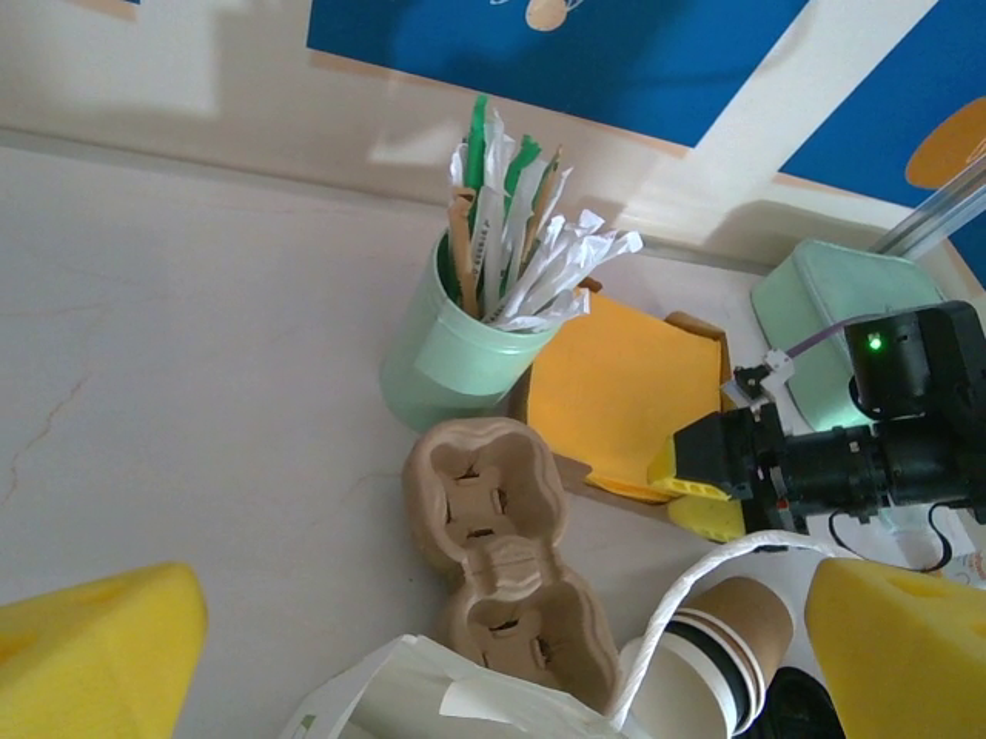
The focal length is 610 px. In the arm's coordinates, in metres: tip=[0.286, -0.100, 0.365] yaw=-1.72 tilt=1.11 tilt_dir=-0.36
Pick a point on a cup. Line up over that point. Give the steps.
Cup: at (450, 365)
Going straight down, the gripper lands: below the image
Error right in the image ≈ 0.062 m
Error up in the image ≈ 0.226 m
Image right, in the arm's axes = (cos(yaw), sin(yaw)) = (cos(-1.72), sin(-1.72)) = (-0.149, -0.989)
Image up, in the arm's axes = (-sin(yaw), cos(yaw)) = (0.989, -0.149)
Move = error right × image right + error up × image up = 0.062 × (-0.149, -0.989) + 0.226 × (0.989, -0.149) = (0.214, -0.095) m
New position = tip + move = (0.286, -0.100) + (0.214, -0.095) = (0.500, -0.195) m
Length of the move = √(0.214² + (-0.095)²) = 0.234 m
Lined up before moving (within 0.02 m)? 0.234 ≥ 0.02, so no
